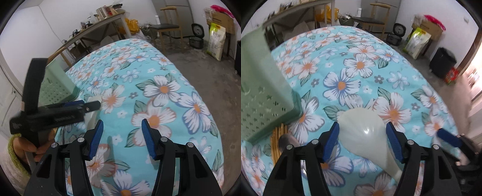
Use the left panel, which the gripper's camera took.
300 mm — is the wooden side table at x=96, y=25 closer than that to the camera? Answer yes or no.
no

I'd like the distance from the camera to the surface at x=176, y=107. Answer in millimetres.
The depth is 121 mm.

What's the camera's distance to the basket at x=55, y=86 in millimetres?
Looks like 225 mm.

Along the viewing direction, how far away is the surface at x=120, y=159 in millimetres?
Its depth is about 106 mm.

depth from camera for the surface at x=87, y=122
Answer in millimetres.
That's 177 mm.

